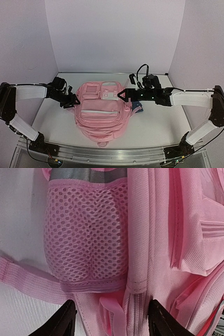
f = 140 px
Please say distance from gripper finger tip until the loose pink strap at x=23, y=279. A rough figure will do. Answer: Around 0.09m
